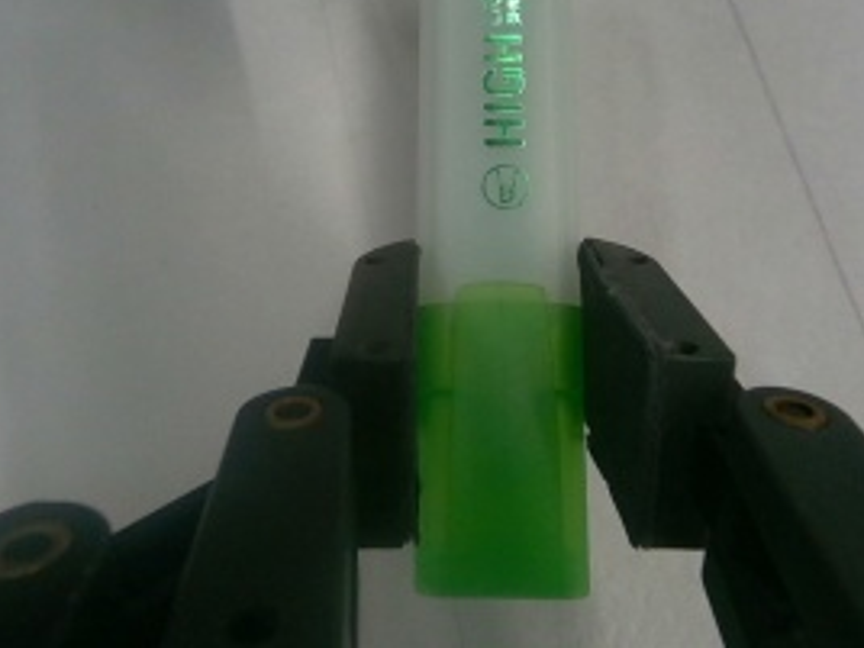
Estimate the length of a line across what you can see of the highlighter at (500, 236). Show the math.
Actual size ≈ 2.0 cm
Edges: (420, 236), (575, 236)
Apparent size = 575 − 420 = 155 px
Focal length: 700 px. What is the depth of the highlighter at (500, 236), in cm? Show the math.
Depth = focal length × actual size ÷ apparent size = 700 × 2.0 ÷ 155 = 9.0 cm
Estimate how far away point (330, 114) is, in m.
0.15
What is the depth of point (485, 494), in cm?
8.0
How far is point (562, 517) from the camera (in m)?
0.08
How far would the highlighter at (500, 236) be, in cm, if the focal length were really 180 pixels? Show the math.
Depth = focal length × actual size ÷ apparent size = 180 × 2.0 ÷ 155 = 2.3 cm
